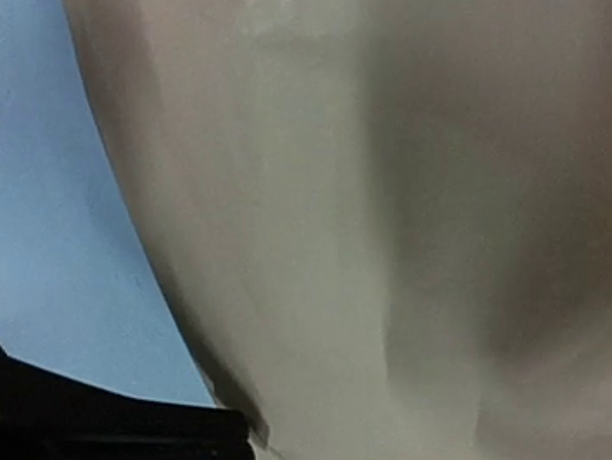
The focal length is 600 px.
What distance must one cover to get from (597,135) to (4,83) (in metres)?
0.26

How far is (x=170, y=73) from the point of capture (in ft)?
0.57

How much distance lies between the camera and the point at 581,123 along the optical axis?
110 mm

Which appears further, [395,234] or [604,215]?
[395,234]

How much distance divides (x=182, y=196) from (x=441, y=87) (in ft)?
0.32

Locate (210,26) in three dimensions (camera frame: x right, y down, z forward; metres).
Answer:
(-0.028, -0.056, 0.159)

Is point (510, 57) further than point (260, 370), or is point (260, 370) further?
point (260, 370)

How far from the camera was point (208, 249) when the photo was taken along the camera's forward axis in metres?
0.19

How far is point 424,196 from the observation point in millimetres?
141

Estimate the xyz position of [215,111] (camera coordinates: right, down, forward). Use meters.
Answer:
(-0.027, -0.034, 0.170)

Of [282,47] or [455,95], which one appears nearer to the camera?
[455,95]

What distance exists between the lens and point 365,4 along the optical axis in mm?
129

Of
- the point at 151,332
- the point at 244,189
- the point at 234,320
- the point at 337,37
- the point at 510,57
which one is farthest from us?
the point at 151,332

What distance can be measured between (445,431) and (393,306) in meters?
0.04

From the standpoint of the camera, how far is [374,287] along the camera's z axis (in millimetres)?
163

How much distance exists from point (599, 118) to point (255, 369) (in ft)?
0.47

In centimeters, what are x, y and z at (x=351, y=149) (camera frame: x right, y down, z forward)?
(1.1, -2.0, 14.8)

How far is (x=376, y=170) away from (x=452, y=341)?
1.97 inches

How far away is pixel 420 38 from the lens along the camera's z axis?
0.12 metres

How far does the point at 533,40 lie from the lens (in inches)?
4.29

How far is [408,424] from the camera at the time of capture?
178 millimetres

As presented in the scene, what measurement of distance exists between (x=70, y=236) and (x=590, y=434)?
0.24 metres

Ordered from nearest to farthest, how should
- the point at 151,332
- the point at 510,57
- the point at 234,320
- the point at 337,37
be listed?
the point at 510,57 < the point at 337,37 < the point at 234,320 < the point at 151,332
